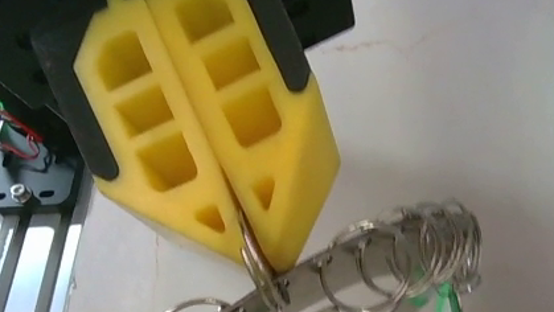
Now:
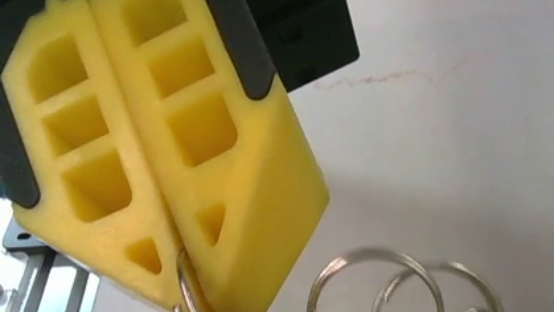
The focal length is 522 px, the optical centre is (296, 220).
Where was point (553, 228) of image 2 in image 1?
[512, 192]
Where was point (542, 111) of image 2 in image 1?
[504, 83]
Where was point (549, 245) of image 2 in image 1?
[508, 208]
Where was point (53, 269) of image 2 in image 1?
[30, 229]
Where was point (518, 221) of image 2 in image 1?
[481, 186]
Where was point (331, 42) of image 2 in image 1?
[332, 9]
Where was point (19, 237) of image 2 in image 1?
out of view
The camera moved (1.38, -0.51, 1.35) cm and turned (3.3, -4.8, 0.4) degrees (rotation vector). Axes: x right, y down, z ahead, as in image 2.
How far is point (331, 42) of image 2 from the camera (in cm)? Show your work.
Match in image 1: (332, 9)
Lens distortion: small
With the camera's turn undone = (332, 9) rotated by (-3.3, 4.8, -0.4) degrees = (374, 41)
Disparity in x = 374 - 331 = 43 px
Pixels from centre = 374 - 296 = 78 px
Depth = (focal length · move right - pixels from centre · move ahead) / disparity = (522 · 1.38 - 78 · 1.35) / 43 = (720.36 - 105.3) / 43 = 615.06 / 43 = 14.3 cm
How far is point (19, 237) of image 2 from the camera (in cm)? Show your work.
Match in image 1: out of view, so can't triangulate
Estimated depth ≈ 37.0 cm
